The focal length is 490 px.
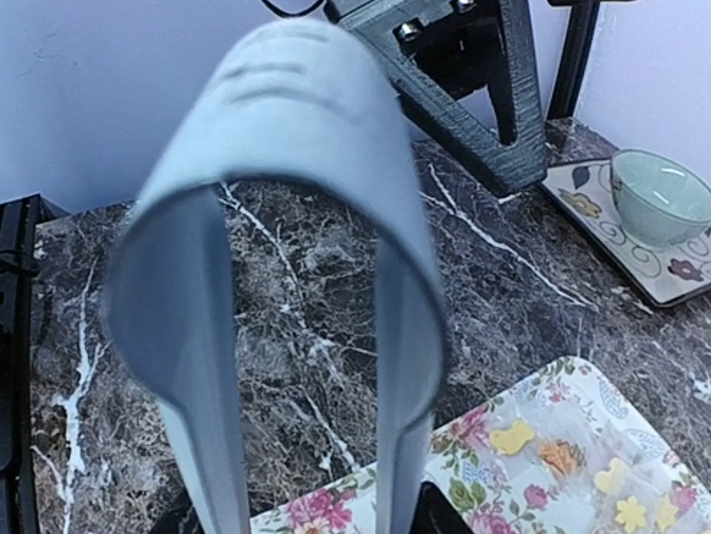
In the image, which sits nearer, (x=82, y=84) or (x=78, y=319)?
(x=78, y=319)

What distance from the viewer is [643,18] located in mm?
527

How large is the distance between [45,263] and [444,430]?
345 mm

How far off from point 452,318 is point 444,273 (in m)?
0.05

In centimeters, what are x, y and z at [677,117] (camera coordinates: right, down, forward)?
(42.4, -18.8, 53.4)

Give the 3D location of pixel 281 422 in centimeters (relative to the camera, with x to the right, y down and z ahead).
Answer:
(-4.3, 9.4, 28.7)

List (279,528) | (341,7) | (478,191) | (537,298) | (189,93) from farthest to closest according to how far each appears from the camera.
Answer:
(478,191) > (189,93) > (537,298) > (279,528) > (341,7)

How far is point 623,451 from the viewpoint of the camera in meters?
0.27

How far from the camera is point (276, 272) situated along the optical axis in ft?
1.26

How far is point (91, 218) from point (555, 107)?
0.65 metres

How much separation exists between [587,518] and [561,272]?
22.2cm

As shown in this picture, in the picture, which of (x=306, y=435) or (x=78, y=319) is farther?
(x=78, y=319)

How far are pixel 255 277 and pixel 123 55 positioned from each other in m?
0.25

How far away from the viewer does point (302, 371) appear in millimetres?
316

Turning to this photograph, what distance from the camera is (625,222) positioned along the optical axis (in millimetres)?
421

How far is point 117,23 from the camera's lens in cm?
37.3

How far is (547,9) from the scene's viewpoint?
58.4 cm

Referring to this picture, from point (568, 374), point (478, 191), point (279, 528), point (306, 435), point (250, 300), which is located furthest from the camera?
point (478, 191)

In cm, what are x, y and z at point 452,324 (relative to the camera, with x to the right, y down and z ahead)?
(7.1, 4.2, 35.8)

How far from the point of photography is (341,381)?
0.31 meters

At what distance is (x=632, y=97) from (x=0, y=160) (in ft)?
2.56

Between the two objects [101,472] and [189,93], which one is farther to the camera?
[189,93]

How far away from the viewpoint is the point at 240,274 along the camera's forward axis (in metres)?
0.38
